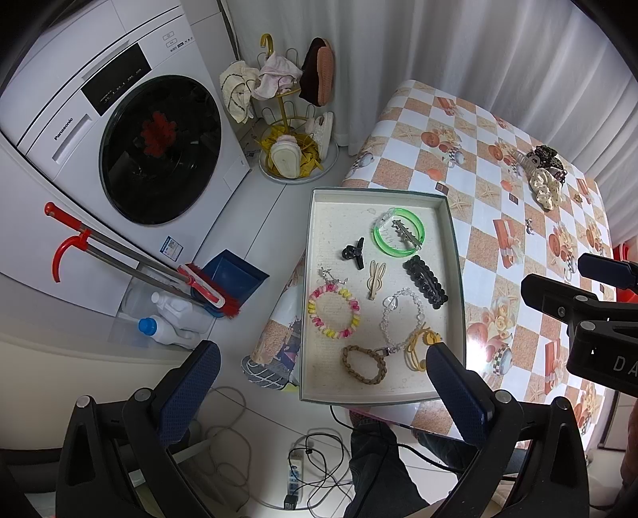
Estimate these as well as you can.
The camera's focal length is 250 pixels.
<question>Judge whether the blue cap seen at x=147, y=326 lies more than 100 cm away from the camera.
[a] Yes
[b] No</question>
<answer>b</answer>
<question>Judge whether the shallow cream tray seen at x=315, y=303 lies more than 10 cm away from the camera.
[a] No
[b] Yes</question>
<answer>b</answer>
<question>Judge whether the surface at x=231, y=107 lies more than 40 cm away from the camera.
[a] Yes
[b] No</question>
<answer>a</answer>
<question>Judge whether the surface at x=381, y=322 lies more than 80 cm away from the camera.
[a] Yes
[b] No</question>
<answer>b</answer>
<question>Judge whether the surface at x=284, y=435 lies more than 120 cm away from the camera.
[a] Yes
[b] No</question>
<answer>b</answer>
